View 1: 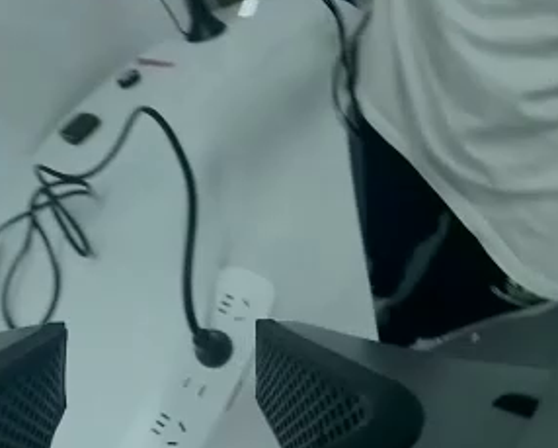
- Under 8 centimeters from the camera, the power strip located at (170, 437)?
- no
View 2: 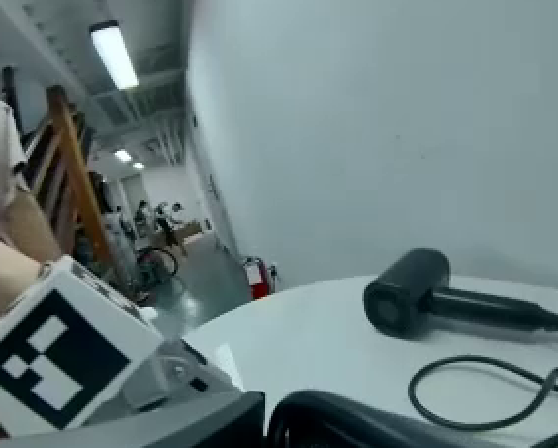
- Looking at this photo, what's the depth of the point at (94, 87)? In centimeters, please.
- roughly 289.9 centimeters
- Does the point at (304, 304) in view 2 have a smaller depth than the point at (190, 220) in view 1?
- no
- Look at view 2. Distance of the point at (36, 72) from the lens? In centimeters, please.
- roughly 188.3 centimeters
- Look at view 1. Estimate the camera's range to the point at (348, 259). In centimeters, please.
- roughly 26.7 centimeters
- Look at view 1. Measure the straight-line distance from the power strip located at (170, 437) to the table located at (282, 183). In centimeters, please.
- roughly 25.0 centimeters
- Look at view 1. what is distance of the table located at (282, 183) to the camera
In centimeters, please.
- roughly 31.2 centimeters
